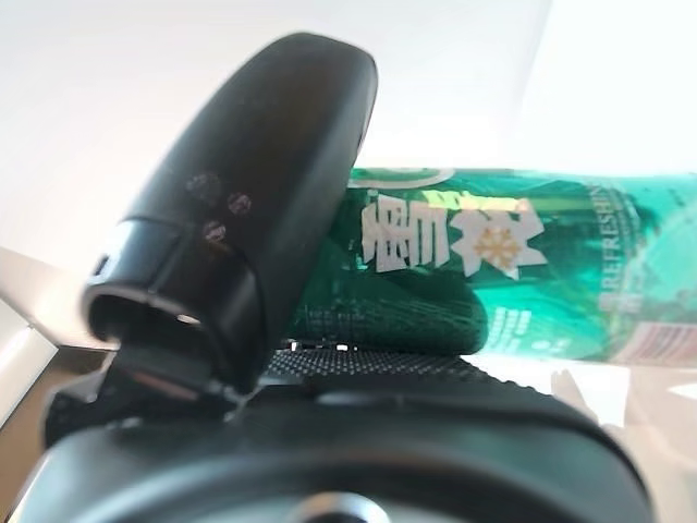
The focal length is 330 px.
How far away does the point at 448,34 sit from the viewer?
234 mm

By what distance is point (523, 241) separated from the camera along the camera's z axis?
0.084 meters

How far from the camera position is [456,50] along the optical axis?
9.44 inches

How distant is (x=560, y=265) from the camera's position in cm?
8.3

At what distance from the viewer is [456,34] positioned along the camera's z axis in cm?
23.3

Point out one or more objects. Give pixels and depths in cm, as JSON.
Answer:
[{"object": "can", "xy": [522, 272], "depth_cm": 8.4}]
